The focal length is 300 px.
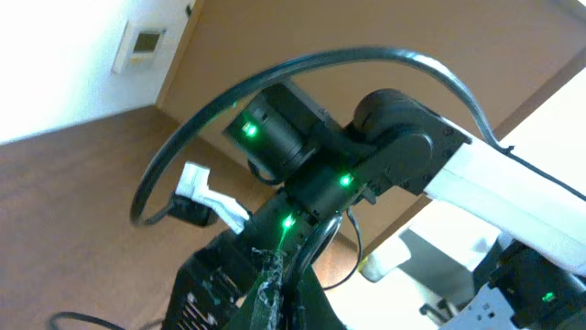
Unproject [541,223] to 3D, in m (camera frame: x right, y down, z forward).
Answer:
(0.209, 0.049, 0.248)

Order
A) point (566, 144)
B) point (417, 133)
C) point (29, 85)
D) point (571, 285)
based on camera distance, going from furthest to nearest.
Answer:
point (566, 144)
point (29, 85)
point (571, 285)
point (417, 133)

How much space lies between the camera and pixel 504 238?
1.100 ft

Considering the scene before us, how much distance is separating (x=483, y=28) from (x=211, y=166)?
29.46 inches

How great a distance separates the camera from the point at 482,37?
0.651 meters

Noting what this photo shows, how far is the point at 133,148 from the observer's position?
0.723 meters

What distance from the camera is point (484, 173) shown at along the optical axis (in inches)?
9.13

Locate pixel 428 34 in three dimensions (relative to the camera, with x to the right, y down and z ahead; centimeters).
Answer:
(30.9, -30.1, 67.9)

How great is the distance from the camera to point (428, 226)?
2550mm

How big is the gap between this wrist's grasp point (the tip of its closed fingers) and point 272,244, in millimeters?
151

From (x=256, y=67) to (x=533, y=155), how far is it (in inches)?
82.84

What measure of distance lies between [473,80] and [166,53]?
2.616ft

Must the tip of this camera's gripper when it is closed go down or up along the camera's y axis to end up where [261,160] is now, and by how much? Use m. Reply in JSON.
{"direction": "up", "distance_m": 0.037}

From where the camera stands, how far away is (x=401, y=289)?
8.042 feet

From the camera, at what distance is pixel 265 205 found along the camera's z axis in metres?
0.259

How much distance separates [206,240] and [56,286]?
0.862ft

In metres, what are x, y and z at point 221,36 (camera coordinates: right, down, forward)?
(-0.201, -0.357, 0.819)

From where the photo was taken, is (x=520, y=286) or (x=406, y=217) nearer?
(x=520, y=286)

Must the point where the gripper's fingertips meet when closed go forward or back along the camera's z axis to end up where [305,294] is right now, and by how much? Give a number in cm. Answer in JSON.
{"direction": "back", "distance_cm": 2.8}

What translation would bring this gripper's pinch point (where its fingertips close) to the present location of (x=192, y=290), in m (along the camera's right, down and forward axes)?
(-0.069, 0.053, 0.111)

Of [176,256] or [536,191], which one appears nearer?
[536,191]

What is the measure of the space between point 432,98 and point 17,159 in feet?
2.864

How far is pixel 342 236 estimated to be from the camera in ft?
3.130

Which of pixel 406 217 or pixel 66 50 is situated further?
pixel 406 217

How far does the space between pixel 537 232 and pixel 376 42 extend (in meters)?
0.582

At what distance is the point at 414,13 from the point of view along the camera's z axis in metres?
0.671

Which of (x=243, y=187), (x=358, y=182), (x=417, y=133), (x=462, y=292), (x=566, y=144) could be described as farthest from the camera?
(x=462, y=292)
